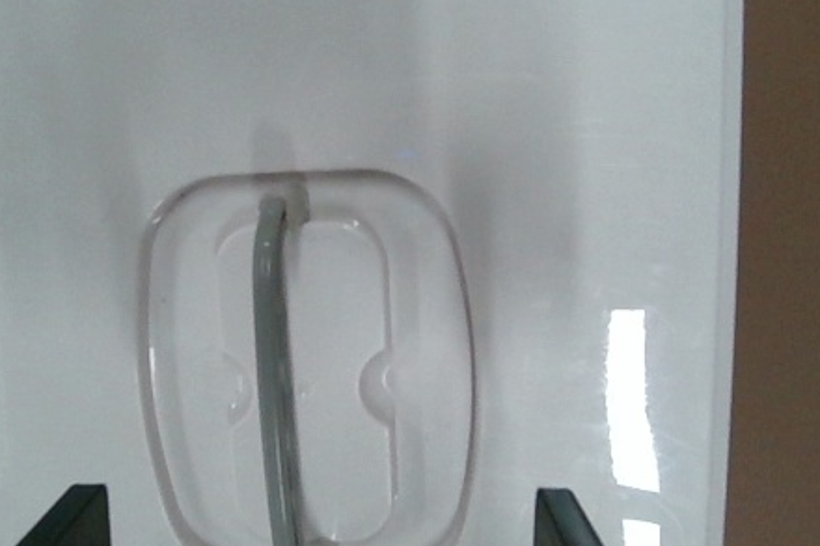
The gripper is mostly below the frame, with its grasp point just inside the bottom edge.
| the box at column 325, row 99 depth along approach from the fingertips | 3.3 cm |
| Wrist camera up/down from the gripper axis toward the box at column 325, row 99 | up |
